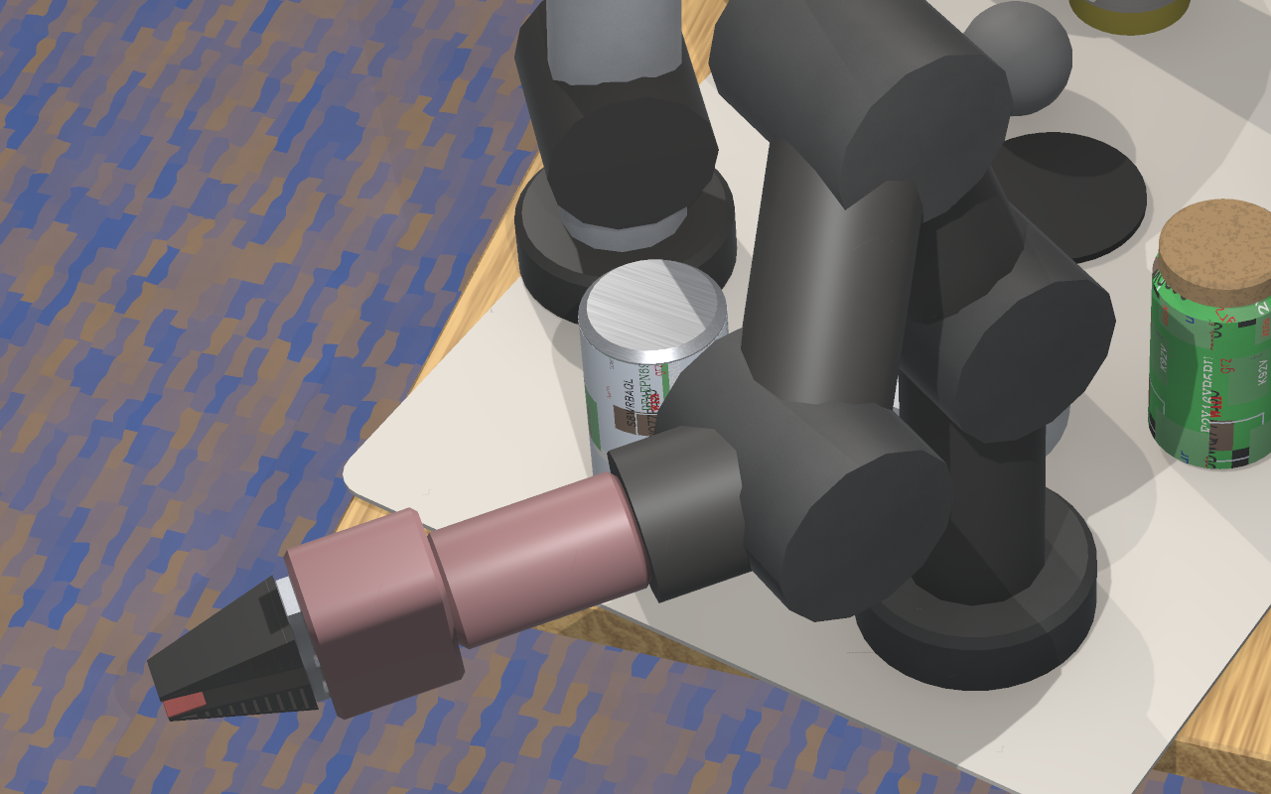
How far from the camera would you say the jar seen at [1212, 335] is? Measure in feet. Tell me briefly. Close to 6.7 ft.
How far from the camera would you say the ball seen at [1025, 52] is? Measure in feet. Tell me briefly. Close to 7.4 ft.
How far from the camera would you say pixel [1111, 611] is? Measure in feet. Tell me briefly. Close to 6.8 ft.
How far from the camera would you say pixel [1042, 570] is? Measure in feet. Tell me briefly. Close to 6.7 ft.
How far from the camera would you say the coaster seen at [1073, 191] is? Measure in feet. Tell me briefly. Close to 7.4 ft.
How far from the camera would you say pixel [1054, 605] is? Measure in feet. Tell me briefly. Close to 6.6 ft.
